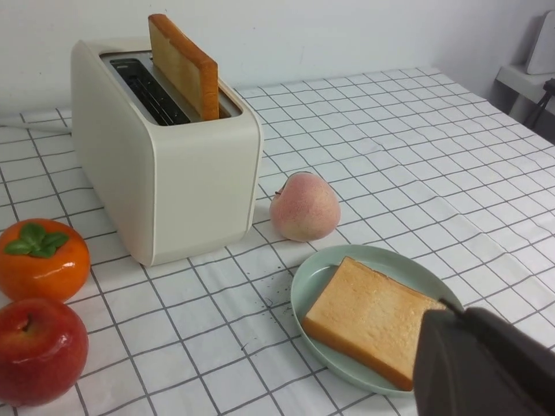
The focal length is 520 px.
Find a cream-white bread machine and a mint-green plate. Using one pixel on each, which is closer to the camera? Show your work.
Cream-white bread machine: at (168, 173), depth ≈ 45.2 cm
Mint-green plate: at (313, 272), depth ≈ 57.5 cm
Comparison: 45.2 < 57.5
Closer: cream-white bread machine
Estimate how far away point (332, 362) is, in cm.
46.9
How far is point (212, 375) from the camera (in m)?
0.458
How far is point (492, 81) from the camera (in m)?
1.276
